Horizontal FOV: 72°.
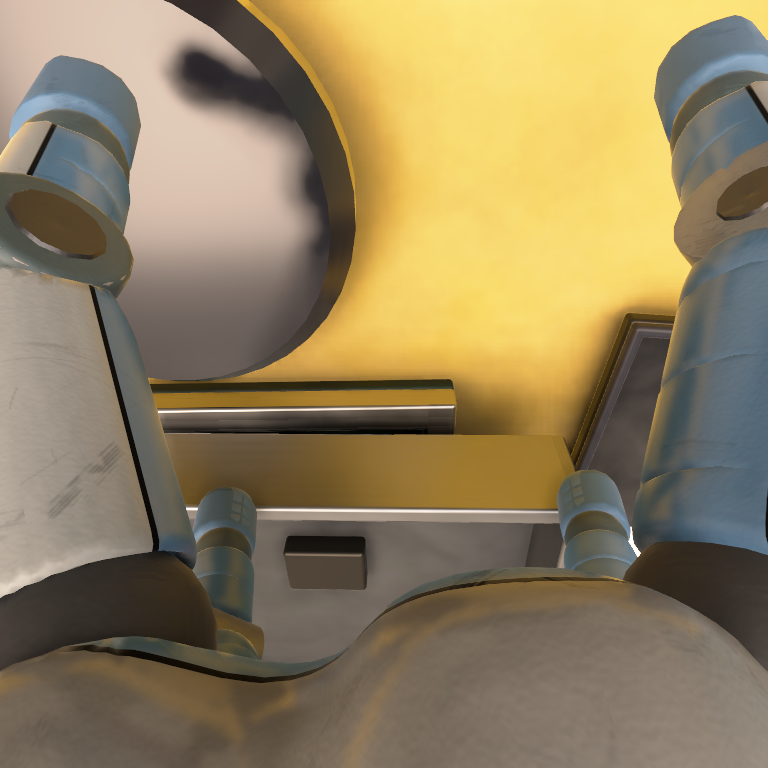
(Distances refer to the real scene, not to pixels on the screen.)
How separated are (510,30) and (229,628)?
0.653 feet

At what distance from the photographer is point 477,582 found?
3.7 cm

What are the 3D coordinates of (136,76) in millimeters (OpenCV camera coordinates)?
(-70, -87, 150)

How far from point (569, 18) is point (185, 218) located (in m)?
0.139

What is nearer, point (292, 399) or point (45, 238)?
point (45, 238)

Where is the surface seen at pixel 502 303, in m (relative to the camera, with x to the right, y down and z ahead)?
(0.052, -0.035, 0.232)

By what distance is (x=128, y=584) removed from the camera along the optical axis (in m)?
0.050

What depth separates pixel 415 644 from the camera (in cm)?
3.3

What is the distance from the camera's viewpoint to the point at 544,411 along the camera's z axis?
0.880ft

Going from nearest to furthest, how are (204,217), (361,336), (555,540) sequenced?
(204,217) → (555,540) → (361,336)

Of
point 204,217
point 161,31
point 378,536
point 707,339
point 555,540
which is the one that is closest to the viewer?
point 707,339

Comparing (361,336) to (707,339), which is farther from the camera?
(361,336)

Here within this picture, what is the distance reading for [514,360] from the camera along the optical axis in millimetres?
250

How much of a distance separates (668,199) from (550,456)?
0.362 feet

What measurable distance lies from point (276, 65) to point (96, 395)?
131mm

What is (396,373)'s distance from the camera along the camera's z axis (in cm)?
25.5

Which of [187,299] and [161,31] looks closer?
[161,31]

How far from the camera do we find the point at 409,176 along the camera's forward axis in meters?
0.200

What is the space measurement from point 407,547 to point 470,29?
222 mm

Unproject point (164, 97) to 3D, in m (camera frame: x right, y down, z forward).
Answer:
(-0.063, -0.082, 0.153)

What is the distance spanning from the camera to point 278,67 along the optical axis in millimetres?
153

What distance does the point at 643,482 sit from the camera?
62 millimetres

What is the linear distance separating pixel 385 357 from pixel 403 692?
0.726ft
